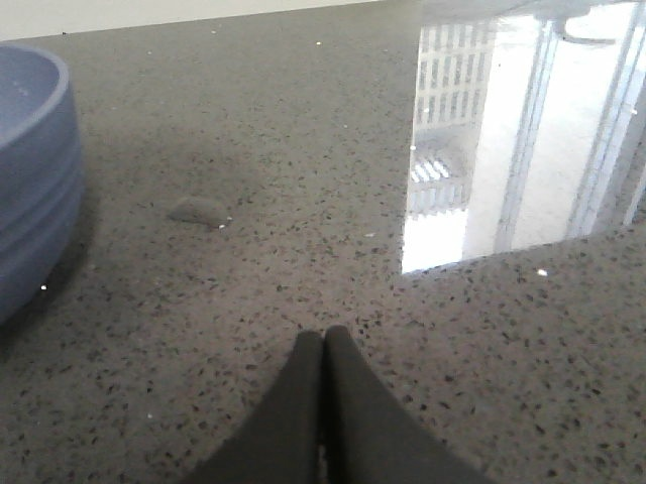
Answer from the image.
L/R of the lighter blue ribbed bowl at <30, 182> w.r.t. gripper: left
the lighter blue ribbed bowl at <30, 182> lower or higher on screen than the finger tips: higher
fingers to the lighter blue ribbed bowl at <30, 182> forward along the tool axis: 3.4 centimeters
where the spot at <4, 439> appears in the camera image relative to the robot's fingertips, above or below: below
